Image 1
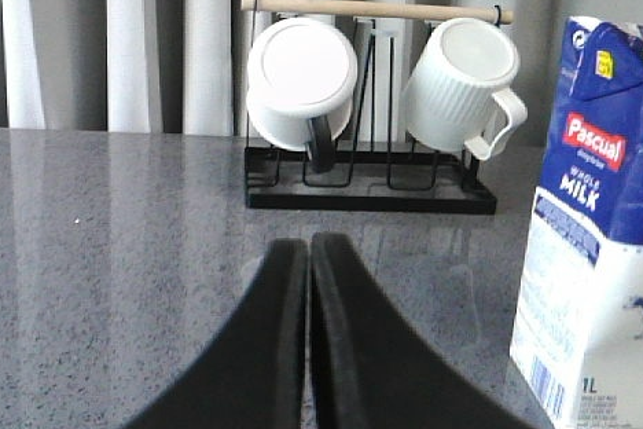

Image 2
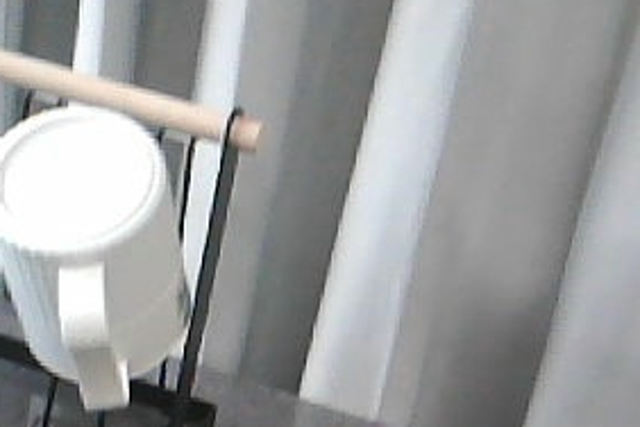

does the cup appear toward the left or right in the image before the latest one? right
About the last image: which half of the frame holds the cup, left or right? left
